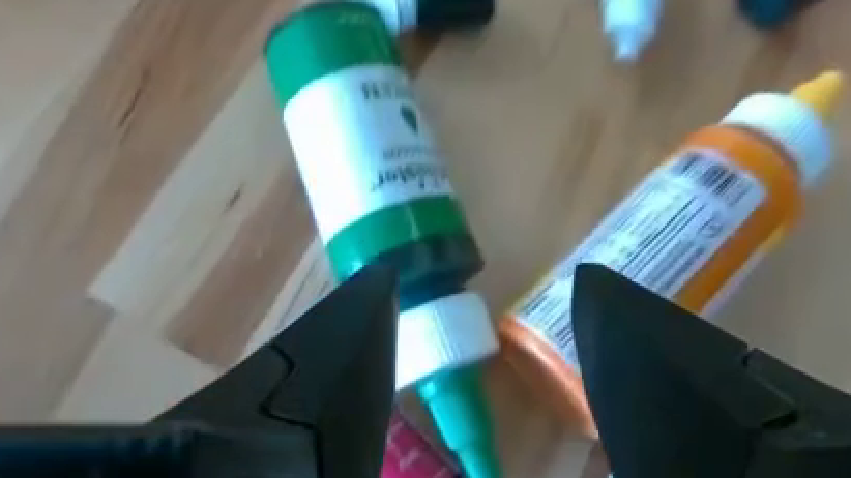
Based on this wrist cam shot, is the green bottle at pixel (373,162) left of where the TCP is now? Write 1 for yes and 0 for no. 1
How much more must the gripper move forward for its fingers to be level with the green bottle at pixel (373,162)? 0.054 meters
